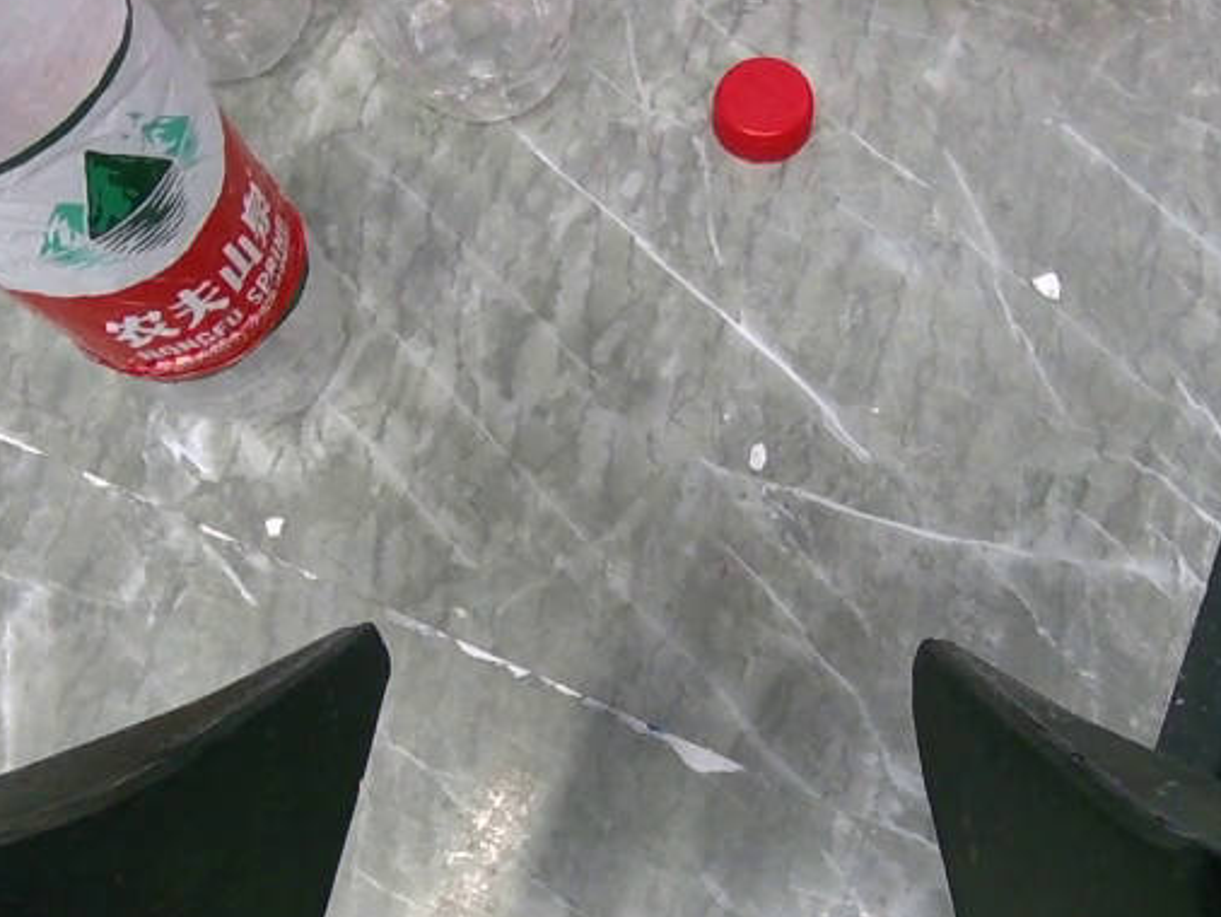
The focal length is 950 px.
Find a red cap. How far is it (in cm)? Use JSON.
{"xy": [763, 107], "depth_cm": 29.3}
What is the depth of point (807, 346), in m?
0.29
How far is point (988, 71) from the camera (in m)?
0.31
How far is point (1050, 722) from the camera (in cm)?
10.7
